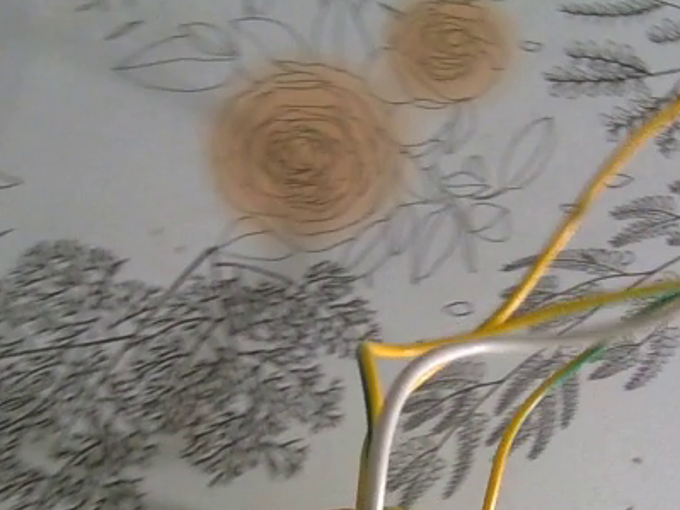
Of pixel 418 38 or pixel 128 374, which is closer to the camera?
pixel 128 374

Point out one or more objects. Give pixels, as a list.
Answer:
- yellow cord (616,162)
- white cord (570,340)

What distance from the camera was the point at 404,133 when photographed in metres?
0.147

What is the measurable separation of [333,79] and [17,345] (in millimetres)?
86

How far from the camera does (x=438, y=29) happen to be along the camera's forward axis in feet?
0.511

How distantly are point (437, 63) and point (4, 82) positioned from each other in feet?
0.307

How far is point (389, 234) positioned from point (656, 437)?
6.9cm

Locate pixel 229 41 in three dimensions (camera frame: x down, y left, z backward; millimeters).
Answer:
(-47, 24, -151)

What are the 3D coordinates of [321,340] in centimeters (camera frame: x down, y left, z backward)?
(1.7, 0.4, -13.3)

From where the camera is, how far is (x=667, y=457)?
131 mm

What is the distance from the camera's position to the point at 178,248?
0.136m

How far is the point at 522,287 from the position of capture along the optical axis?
0.451 feet

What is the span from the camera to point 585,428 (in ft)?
0.431

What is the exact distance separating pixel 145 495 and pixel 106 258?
0.047 meters

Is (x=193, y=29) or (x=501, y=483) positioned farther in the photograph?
(x=193, y=29)

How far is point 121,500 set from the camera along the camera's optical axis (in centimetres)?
12.1

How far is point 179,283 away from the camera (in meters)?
0.134
